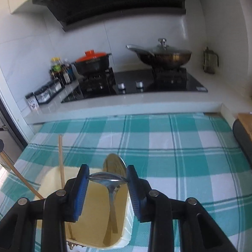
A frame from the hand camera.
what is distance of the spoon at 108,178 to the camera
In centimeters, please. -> The spoon at 108,178 sits about 10.2 centimeters away.
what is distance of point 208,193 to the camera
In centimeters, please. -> Point 208,193 sits about 24.4 centimeters away.
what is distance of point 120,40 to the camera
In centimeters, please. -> Point 120,40 sits about 83.5 centimeters away.
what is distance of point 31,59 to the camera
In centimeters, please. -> Point 31,59 sits about 63.8 centimeters away.
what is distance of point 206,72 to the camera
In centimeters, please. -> Point 206,72 sits about 77.9 centimeters away.
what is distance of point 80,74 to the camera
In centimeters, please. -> Point 80,74 sits about 72.0 centimeters away.
